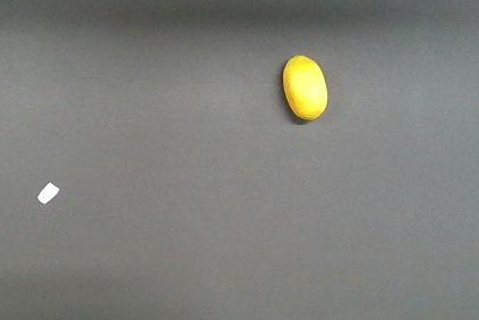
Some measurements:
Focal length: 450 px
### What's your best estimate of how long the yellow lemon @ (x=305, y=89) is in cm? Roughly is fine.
7 cm

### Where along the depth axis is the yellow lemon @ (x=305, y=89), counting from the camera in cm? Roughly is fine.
53 cm

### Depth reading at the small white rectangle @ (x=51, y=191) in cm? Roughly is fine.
58 cm

